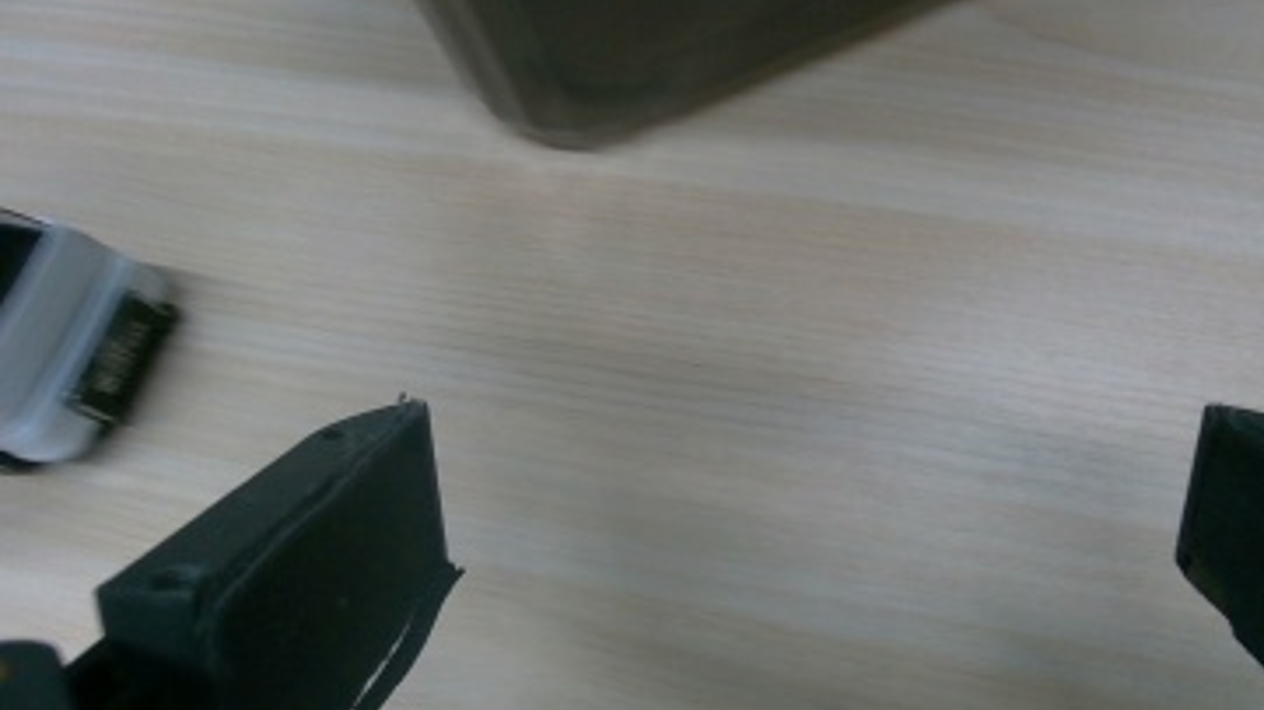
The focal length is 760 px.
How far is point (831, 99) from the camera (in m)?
0.17
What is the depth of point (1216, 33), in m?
0.17
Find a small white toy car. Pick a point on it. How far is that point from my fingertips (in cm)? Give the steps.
Where the fingertips would meet: pixel (801, 418), depth ≈ 11.2 cm
Small white toy car: pixel (85, 299), depth ≈ 13.5 cm
Forward = object depth - fingertip depth = 13.5 - 11.2 = 2.3 cm
Right of the fingertips ≈ -12.6 cm
Down from the fingertips ≈ -2.0 cm
Distance = √(forward² + right² + down²) = √(2.3² + (-12.6)² + (-2.0)²) = 13.0 cm
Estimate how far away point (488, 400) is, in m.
0.14
